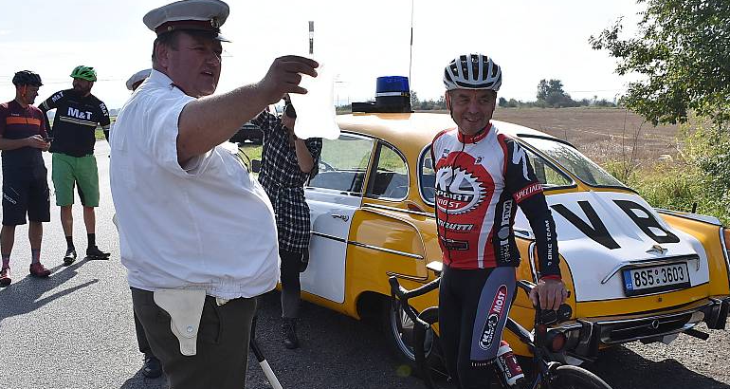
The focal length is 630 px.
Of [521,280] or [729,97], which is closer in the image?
[521,280]

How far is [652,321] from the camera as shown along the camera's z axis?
3.49m

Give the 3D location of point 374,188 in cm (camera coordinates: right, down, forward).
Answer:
(6, -4, 449)

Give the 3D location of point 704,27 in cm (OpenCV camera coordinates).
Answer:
(321, -158, 591)

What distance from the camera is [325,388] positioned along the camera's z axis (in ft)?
13.1

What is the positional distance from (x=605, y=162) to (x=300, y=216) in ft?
30.8

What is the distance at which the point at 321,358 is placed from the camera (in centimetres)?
446

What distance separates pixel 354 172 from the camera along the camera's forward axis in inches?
189

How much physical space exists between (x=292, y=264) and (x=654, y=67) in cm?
495

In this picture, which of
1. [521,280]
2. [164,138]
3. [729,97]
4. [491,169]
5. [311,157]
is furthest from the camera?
[729,97]

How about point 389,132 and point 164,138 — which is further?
point 389,132

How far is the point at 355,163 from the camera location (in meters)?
4.86

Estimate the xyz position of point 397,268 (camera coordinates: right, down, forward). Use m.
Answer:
(0.21, 0.47, 4.00)

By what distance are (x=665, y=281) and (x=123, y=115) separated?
3051 mm

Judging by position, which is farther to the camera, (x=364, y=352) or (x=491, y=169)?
(x=364, y=352)

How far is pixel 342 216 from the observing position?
449 centimetres

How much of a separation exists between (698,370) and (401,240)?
7.20ft

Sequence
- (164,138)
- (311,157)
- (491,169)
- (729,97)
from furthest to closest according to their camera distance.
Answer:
(729,97) > (311,157) > (491,169) > (164,138)

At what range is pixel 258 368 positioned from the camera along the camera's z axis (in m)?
4.29

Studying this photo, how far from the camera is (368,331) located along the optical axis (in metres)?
4.95

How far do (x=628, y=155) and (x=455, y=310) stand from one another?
49.5ft

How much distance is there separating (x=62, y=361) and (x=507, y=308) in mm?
3230

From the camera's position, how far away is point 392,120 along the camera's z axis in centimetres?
477
